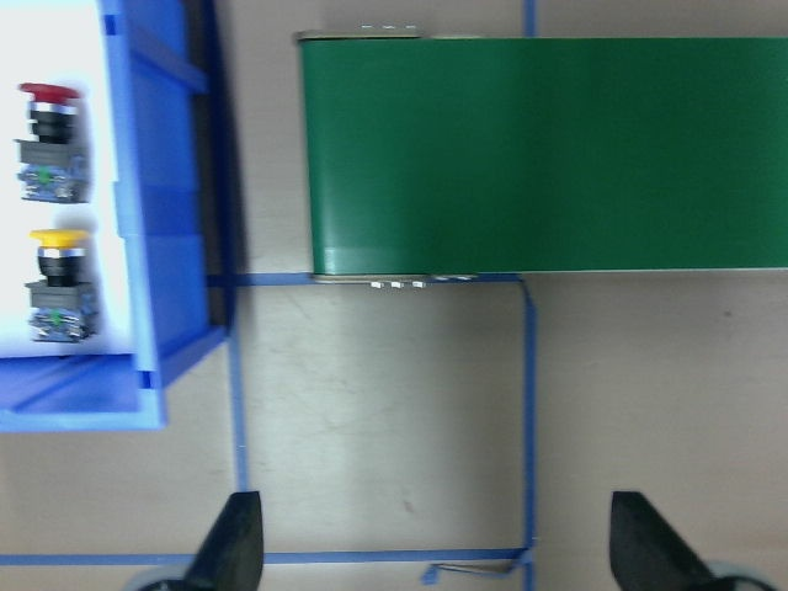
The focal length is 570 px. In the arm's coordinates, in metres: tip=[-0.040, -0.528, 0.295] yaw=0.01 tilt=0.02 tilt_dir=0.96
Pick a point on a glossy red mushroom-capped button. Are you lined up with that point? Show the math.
Glossy red mushroom-capped button: pixel (47, 92)
Spot straight below the gripper: (410, 334)
Gap right in the picture ~ -0.236 m
Gap up in the picture ~ 0.177 m
Picture right, in the arm's axes = (cos(yaw), sin(yaw)) = (cos(0.01), sin(0.01)) = (1.000, 0.010)
Picture up, in the arm's axes = (-sin(yaw), cos(yaw)) = (-0.010, 1.000)
Move = gap right * picture right + gap up * picture up = -0.236 * (1.000, 0.010) + 0.177 * (-0.010, 1.000) = (-0.238, 0.175) m
Target = tip + move = (-0.040, -0.528) + (-0.238, 0.175) = (-0.278, -0.353) m
Length of the move = sqrt((-0.238)**2 + 0.175**2) = 0.295 m
Lined up (within 0.02 m)? 0.295 >= 0.02, so no
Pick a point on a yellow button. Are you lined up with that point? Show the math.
Yellow button: pixel (53, 239)
Spot straight below the gripper: (410, 334)
Gap right in the picture ~ -0.247 m
Gap up in the picture ~ 0.081 m
Picture right, in the arm's axes = (cos(yaw), sin(yaw)) = (cos(0.01), sin(0.01)) = (1.000, 0.010)
Picture up, in the arm's axes = (-sin(yaw), cos(yaw)) = (-0.010, 1.000)
Move = gap right * picture right + gap up * picture up = -0.247 * (1.000, 0.010) + 0.081 * (-0.010, 1.000) = (-0.248, 0.079) m
Target = tip + move = (-0.040, -0.528) + (-0.248, 0.079) = (-0.288, -0.449) m
Length of the move = sqrt((-0.248)**2 + 0.079**2) = 0.260 m
Lined up (within 0.02 m)? 0.260 >= 0.02, so no
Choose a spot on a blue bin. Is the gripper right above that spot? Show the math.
Blue bin: pixel (75, 393)
Spot straight below the gripper: (410, 334)
Gap right in the picture ~ -0.213 m
Gap up in the picture ~ -0.016 m
Picture right, in the arm's axes = (cos(yaw), sin(yaw)) = (cos(0.01), sin(0.01)) = (1.000, 0.010)
Picture up, in the arm's axes = (-sin(yaw), cos(yaw)) = (-0.010, 1.000)
Move = gap right * picture right + gap up * picture up = -0.213 * (1.000, 0.010) + (-0.016) * (-0.010, 1.000) = (-0.213, -0.018) m
Target = tip + move = (-0.040, -0.528) + (-0.213, -0.018) = (-0.253, -0.546) m
Length of the move = sqrt((-0.213)**2 + (-0.018)**2) = 0.214 m
Lined up (within 0.02 m)? 0.214 >= 0.02, so no
